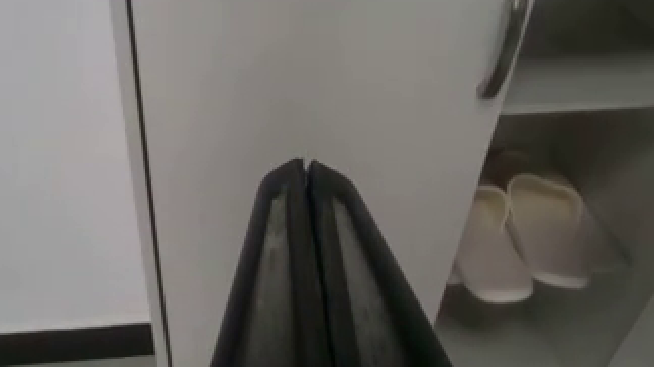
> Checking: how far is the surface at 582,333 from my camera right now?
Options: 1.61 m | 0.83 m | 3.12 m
0.83 m
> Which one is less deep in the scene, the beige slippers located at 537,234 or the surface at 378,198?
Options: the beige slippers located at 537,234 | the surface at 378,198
the surface at 378,198
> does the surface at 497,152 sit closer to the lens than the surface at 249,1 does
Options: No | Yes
No
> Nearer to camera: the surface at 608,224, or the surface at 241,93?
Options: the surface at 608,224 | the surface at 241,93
the surface at 241,93
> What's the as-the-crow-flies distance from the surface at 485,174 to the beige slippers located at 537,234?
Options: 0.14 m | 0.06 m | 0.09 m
0.09 m
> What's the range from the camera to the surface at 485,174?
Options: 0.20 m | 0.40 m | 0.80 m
0.80 m
